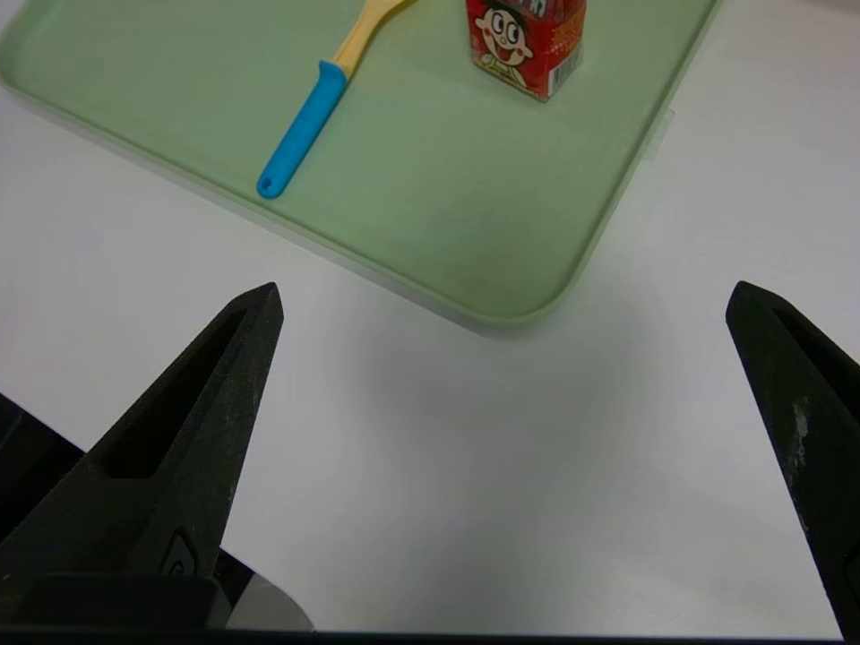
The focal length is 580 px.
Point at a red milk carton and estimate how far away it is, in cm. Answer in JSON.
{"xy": [525, 30], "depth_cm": 25.4}
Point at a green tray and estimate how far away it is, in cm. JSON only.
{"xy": [458, 184], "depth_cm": 28.7}
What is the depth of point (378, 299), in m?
0.28
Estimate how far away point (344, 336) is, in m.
0.28
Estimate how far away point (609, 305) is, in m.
0.26
